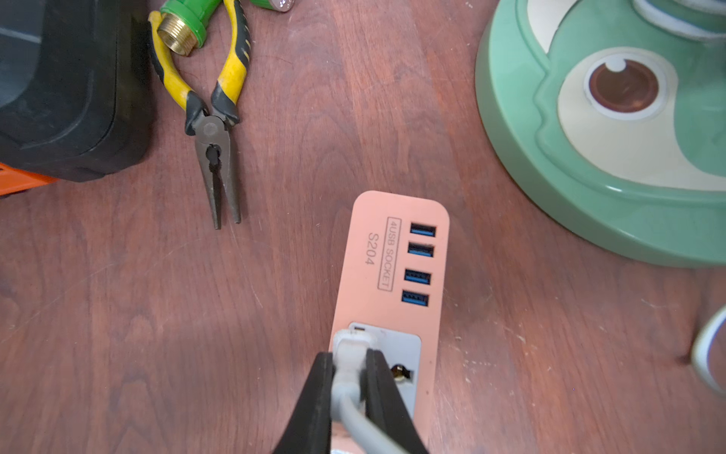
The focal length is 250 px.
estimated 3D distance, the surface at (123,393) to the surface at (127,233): 9.2 centimeters
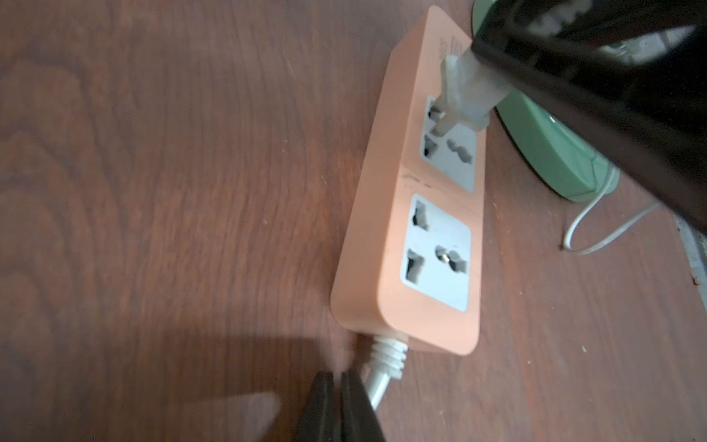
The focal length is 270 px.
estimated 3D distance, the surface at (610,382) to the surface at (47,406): 32.0 centimeters
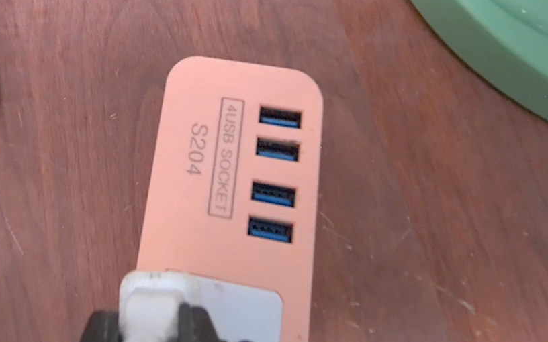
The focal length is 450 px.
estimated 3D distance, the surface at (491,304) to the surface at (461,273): 1.2 centimeters
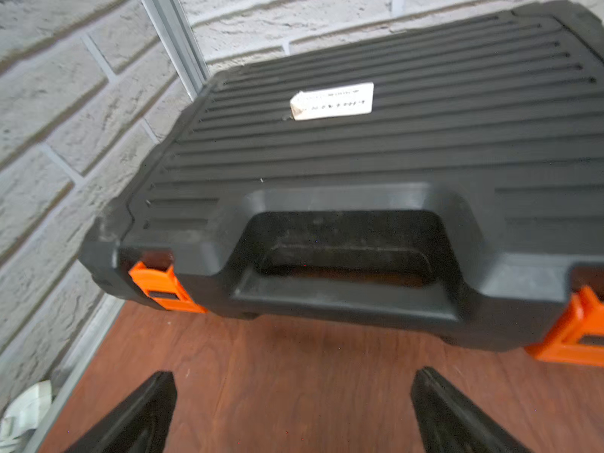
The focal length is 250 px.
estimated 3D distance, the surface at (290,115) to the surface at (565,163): 16.7 centimeters
